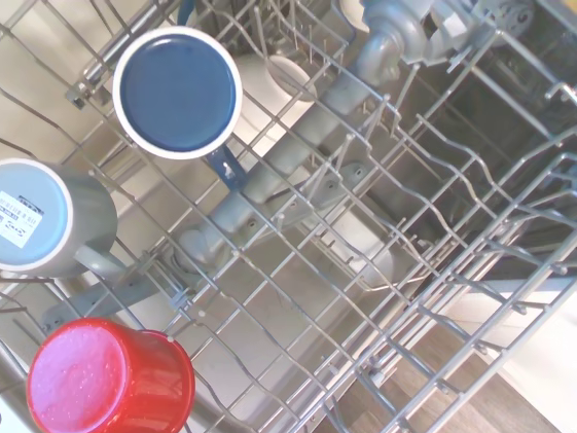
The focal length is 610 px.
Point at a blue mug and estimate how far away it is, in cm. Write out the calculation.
Position in the image: (178, 93)
Edge pixels: (116, 112), (239, 106)
Size in pixels = √((239 - 116)² + (112 - 106)²) = 123 px
Actual size ≈ 8.0 cm
Distance from the camera = focal length × actual size / size in pixels = 610 × 8.0 / 123 = 39.7 cm
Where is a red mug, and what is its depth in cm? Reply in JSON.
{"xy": [109, 396], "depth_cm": 37.9}
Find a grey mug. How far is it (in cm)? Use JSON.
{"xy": [33, 215], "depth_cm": 41.5}
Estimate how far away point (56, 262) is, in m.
0.424
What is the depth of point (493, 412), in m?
1.126
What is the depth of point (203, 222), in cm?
50.1
